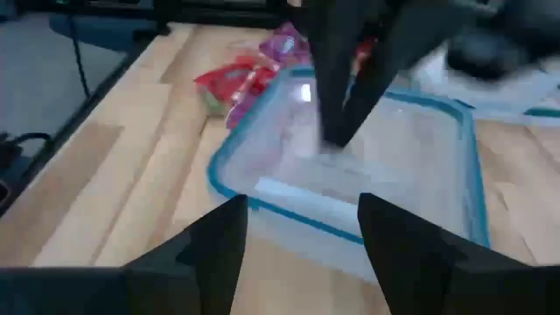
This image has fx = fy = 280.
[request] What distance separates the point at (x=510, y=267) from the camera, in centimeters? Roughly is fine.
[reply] 5 cm.
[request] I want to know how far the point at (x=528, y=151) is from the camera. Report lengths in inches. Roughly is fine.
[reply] 13 in.
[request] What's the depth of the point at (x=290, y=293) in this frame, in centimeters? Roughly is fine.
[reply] 21 cm.
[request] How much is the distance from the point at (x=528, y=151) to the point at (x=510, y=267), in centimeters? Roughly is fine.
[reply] 37 cm.
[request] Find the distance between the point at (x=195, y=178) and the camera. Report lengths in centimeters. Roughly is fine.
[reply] 28 cm.
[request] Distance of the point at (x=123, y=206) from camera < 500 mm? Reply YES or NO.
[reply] YES.
